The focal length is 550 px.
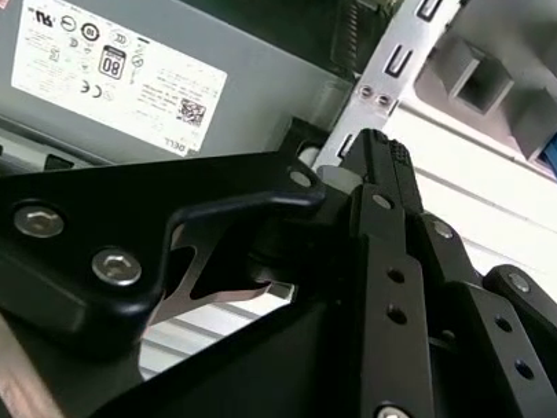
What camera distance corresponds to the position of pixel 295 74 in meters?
0.207

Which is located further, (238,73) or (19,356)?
(238,73)

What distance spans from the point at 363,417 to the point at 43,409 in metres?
0.040

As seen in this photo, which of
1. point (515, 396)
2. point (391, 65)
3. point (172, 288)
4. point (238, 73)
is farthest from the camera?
point (238, 73)

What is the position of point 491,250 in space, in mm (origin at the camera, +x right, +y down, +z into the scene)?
(174, 34, 430)

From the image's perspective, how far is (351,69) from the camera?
0.710ft

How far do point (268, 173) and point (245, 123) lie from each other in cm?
11.3

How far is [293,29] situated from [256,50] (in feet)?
0.107

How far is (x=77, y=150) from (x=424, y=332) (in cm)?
19.3

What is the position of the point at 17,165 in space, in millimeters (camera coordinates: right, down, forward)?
(-107, -18, 235)

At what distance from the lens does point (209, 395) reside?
0.068 m

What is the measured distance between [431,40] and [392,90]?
0.071ft

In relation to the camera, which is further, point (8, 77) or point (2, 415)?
point (8, 77)

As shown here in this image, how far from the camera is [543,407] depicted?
0.074 m

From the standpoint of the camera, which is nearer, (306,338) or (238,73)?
(306,338)

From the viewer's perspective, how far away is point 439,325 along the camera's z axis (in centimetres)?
10.1

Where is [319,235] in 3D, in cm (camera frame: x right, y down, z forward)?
(0.9, 0.5, 11.2)

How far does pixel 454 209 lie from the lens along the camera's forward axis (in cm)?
41.3

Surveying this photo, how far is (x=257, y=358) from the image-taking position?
76 millimetres

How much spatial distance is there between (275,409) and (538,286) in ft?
0.245

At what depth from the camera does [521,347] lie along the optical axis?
0.283 feet

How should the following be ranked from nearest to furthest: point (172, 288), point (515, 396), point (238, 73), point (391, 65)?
1. point (515, 396)
2. point (172, 288)
3. point (391, 65)
4. point (238, 73)

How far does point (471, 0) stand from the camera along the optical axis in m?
0.324
